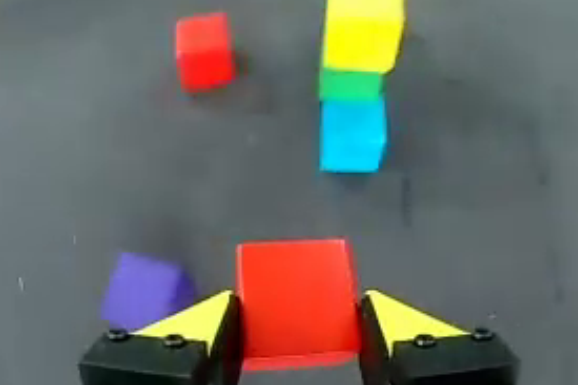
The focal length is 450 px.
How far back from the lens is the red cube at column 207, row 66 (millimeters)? 255mm from the camera.
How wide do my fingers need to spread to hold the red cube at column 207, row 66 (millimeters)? Close to 32mm.
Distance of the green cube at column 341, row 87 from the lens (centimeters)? 21.7cm, roughly.
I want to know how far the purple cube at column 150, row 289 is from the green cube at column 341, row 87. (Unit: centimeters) approx 12.9cm
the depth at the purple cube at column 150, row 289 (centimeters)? I'd estimate 16.6cm.
